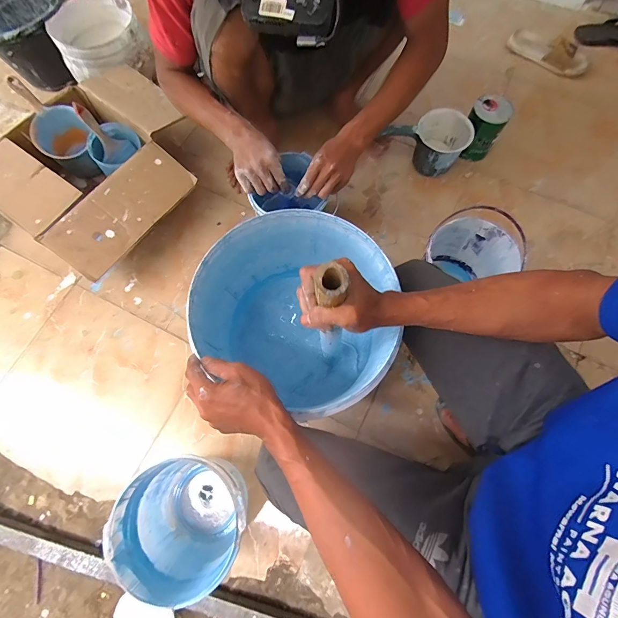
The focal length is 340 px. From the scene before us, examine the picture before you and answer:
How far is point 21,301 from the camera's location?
0.864 m

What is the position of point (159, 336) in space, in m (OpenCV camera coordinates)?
(-0.368, 0.067, 0.832)

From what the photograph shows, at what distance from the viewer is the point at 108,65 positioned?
0.928 metres

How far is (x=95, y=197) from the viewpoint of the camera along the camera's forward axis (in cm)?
78.2

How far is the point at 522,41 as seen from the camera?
3.623ft

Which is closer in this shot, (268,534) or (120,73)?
(268,534)

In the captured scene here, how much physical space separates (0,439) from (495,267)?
3.933 feet

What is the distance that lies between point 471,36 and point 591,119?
498 millimetres

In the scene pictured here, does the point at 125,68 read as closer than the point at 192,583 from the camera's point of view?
No

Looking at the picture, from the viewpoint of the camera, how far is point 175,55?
0.674 metres

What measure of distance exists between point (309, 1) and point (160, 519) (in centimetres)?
89.1

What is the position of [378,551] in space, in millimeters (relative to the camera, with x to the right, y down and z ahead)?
(62, 216, 300)

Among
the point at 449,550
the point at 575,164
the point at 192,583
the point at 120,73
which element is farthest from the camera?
the point at 575,164

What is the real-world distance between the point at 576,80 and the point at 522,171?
16.00 inches

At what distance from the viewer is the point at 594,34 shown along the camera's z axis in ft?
3.759

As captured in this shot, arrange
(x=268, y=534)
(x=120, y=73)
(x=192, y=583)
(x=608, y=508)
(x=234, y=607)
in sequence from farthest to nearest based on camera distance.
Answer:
1. (x=120, y=73)
2. (x=268, y=534)
3. (x=234, y=607)
4. (x=192, y=583)
5. (x=608, y=508)

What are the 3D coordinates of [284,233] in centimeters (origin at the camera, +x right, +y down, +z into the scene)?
(-4.2, -12.9, 57.6)

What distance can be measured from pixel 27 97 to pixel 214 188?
19.00 inches

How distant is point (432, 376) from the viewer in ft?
1.844

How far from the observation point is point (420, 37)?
66.7 cm

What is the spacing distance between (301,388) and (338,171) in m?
0.437

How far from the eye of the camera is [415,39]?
66.9cm

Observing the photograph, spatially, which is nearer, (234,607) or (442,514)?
(442,514)
